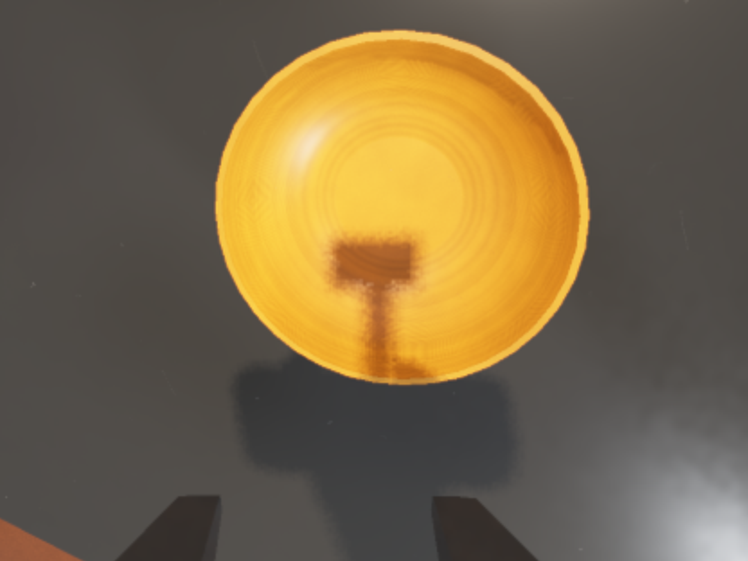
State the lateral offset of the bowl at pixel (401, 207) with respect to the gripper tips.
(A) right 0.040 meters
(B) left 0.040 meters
(A) right 0.040 meters
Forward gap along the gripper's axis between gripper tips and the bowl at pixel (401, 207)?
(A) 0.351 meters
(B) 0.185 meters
(B) 0.185 meters
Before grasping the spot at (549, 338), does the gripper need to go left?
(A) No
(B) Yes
(A) No
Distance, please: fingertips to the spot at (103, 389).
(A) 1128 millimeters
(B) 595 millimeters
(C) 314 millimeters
(C) 314 millimeters
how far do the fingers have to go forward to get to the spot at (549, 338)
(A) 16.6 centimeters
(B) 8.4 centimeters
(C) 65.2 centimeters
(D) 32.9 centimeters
(A) 16.6 centimeters
